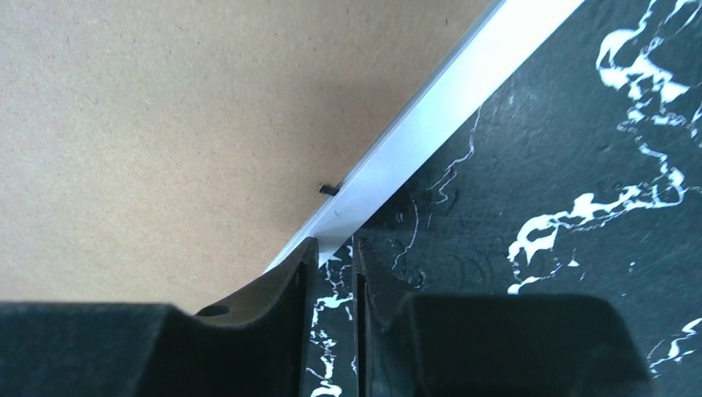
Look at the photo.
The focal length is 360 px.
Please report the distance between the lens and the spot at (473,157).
0.132 m
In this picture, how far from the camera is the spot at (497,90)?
0.117 m
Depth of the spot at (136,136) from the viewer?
0.143 m
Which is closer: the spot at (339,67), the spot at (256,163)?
the spot at (339,67)
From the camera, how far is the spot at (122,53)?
0.123 m
